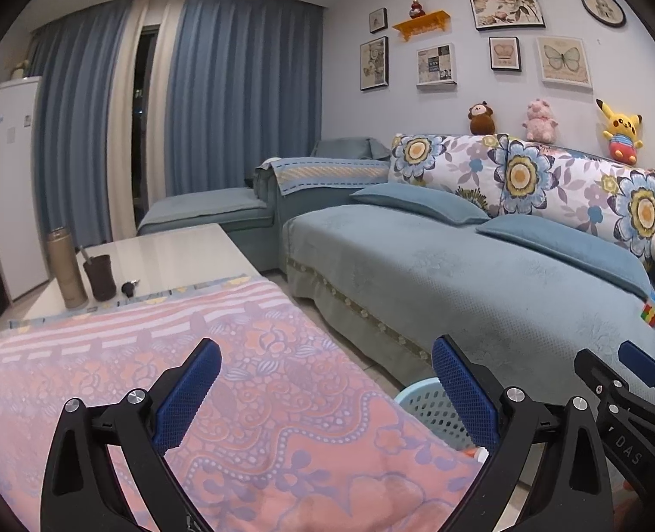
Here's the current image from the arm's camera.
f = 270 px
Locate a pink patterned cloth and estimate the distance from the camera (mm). (250, 395), 271 mm
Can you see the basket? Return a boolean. True
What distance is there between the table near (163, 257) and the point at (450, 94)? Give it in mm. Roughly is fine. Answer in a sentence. In the real scene, the table near (163, 257) and the point at (450, 94) are separated by 1686 mm, point to point.
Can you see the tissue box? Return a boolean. False
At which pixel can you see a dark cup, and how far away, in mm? (99, 276), 432 mm
